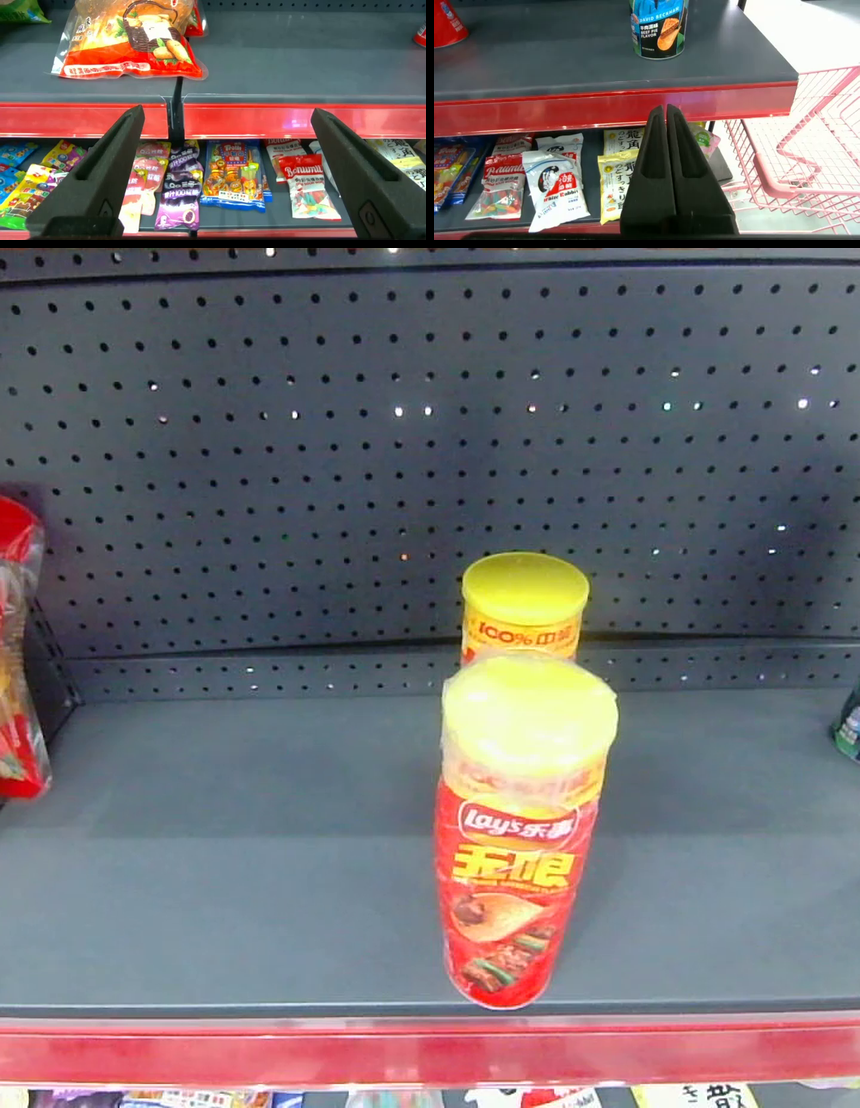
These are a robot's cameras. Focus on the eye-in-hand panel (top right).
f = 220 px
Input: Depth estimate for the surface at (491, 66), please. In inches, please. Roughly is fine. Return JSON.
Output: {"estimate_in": 11}
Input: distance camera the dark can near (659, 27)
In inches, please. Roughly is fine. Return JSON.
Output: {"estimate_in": 10}
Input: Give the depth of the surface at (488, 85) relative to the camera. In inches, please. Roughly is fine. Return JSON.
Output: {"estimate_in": 10}
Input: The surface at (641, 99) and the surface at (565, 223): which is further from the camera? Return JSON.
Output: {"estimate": "surface at (565, 223)"}
